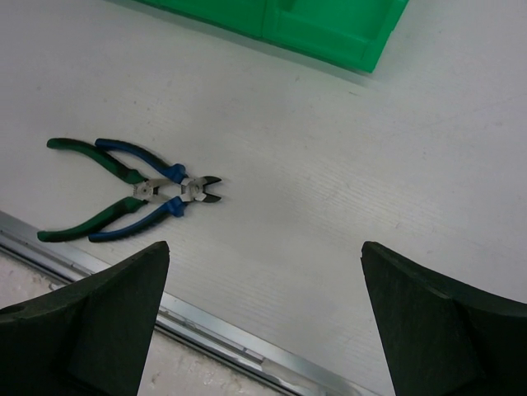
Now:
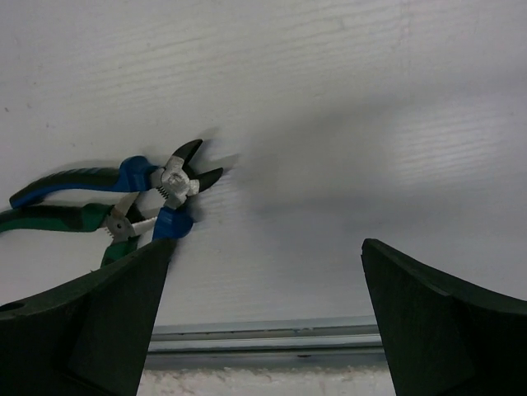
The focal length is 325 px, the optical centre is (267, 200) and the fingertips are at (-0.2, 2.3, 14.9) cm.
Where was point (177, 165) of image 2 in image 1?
[200, 182]
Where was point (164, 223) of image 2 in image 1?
[173, 204]
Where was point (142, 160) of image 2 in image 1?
[184, 169]
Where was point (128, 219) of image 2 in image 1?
[153, 190]
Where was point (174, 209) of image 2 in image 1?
[183, 201]
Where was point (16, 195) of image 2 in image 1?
[102, 139]
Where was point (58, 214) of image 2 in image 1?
[116, 162]
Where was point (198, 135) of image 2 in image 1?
[219, 175]
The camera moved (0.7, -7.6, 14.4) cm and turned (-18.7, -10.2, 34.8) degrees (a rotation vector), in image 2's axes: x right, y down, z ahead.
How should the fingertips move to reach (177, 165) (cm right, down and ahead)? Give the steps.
In image 1: (200, 182)
Lens distortion: small
With the camera's turn undone = (200, 182) rotated by (18.7, 10.2, -34.8) degrees = (223, 105)
Parallax in y = 105 − 165 = -60 px
Pixels from centre = 105 − 200 = -95 px
Depth = (focal length × move down − pixels from centre × move ahead) ÷ parallax = (325 × (-7.6) − (-95) × 14.4) ÷ (-60) = (-2470 − (-1368)) ÷ (-60) = -1102 ÷ (-60) = 18.4 cm
Right of the camera = (x − centre x) × depth ÷ focal length = (177 − 267) × 18.4 ÷ 325 = -5.1 cm
Down from the camera = (y − centre y) × depth ÷ focal length = (165 − 200) × 18.4 ÷ 325 = -2.0 cm
From the fingertips = (right, down, depth) − fingertips = (-5.1, -2.0, 18.4) − (-0.2, 2.3, 14.9) = (-4.9, -4.3, 3.5) cm
Between the fingers? no
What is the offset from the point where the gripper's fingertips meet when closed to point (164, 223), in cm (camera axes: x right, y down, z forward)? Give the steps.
In image 1: (173, 204)
Lens distortion: small
With the camera's turn undone = (173, 204) rotated by (18.7, 10.2, -34.8) degrees = (216, 139)
Parallax in y = 139 − 223 = -84 px
Pixels from centre = 139 − 200 = -61 px
Depth = (focal length × move down − pixels from centre × move ahead) ÷ parallax = (325 × (-7.6) − (-61) × 14.4) ÷ (-84) = (-2470 − (-878.4)) ÷ (-84) = -1591.6 ÷ (-84) = 18.9 cm
Right of the camera = (x − centre x) × depth ÷ focal length = (164 − 267) × 18.9 ÷ 325 = -6.0 cm
Down from the camera = (y − centre y) × depth ÷ focal length = (223 − 200) × 18.9 ÷ 325 = 1.3 cm
From the fingertips = (right, down, depth) − fingertips = (-6.0, 1.3, 18.9) − (-0.2, 2.3, 14.9) = (-5.8, -1.0, 4.0) cm
Between the fingers? no
